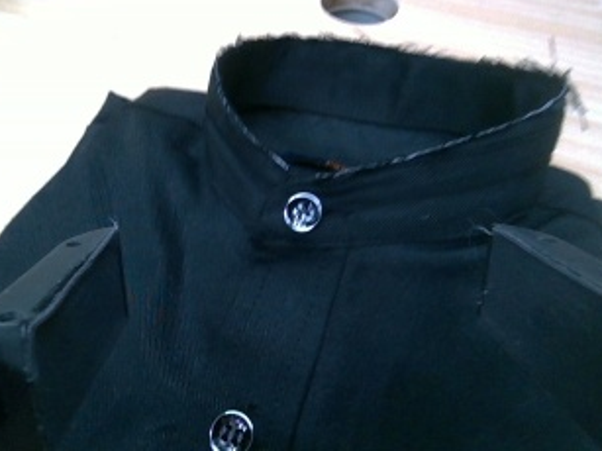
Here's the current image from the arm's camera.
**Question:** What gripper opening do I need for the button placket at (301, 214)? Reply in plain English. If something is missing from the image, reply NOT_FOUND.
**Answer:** Somewhere near 0.4 inches.

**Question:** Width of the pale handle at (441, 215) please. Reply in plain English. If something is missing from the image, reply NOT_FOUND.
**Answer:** NOT_FOUND

